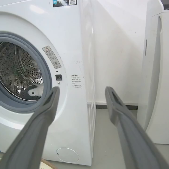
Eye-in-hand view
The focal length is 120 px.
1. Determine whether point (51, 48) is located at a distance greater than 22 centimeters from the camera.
Yes.
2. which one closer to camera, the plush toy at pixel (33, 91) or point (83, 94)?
Should be point (83, 94).
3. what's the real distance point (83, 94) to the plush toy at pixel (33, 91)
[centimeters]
Straight line: 39 centimeters.
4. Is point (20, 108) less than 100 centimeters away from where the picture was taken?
Yes.
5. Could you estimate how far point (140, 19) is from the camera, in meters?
I'd estimate 0.73 meters.
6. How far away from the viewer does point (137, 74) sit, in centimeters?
It's roughly 86 centimeters from the lens.
